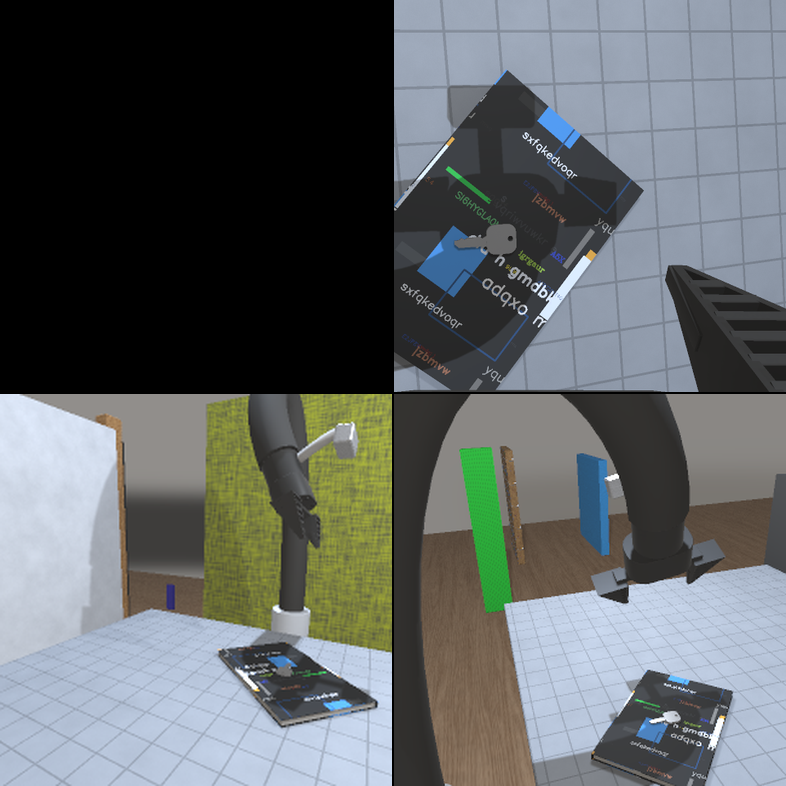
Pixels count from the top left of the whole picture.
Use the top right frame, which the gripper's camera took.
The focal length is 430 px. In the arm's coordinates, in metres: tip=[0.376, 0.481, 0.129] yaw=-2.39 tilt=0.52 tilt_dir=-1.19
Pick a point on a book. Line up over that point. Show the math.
Book: pixel (470, 192)
Spot straight below the gripper: (472, 216)
Error right in the picture ≈ -0.002 m
Error up in the picture ≈ 0.017 m
Picture right, in the arm's axes = (cos(yaw), sin(yaw)) = (cos(-2.39), sin(-2.39)) = (-0.731, -0.683)
Picture up, in the arm's axes = (-sin(yaw), cos(yaw)) = (0.683, -0.731)
Move = error right × picture right + error up × picture up = -0.002 × (-0.731, -0.683) + 0.017 × (0.683, -0.731) = (0.013, -0.011) m
Target = tip + move = (0.376, 0.481) + (0.013, -0.011) = (0.389, 0.470) m
Length of the move = √(0.013² + (-0.011)²) = 0.017 m
Lined up to begin with (within 0.02 m)? 0.017 < 0.02, so yes
